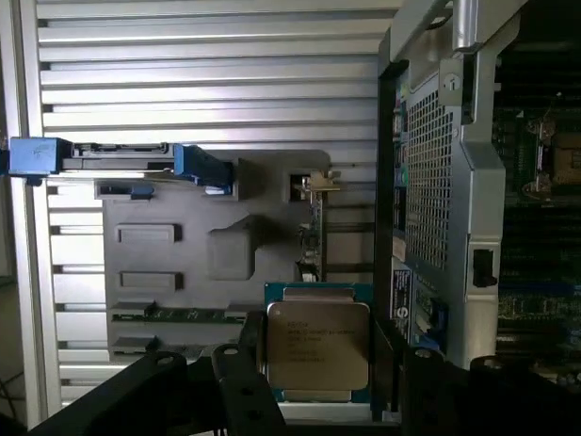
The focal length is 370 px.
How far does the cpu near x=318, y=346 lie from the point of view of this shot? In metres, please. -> About 0.137 metres
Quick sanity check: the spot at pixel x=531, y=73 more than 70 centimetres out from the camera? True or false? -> False
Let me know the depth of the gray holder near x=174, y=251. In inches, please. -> About 14.0 inches
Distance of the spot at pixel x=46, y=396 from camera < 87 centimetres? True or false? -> True
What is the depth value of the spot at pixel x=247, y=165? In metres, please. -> About 0.350 metres
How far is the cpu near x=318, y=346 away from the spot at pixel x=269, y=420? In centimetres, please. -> About 6.7 centimetres
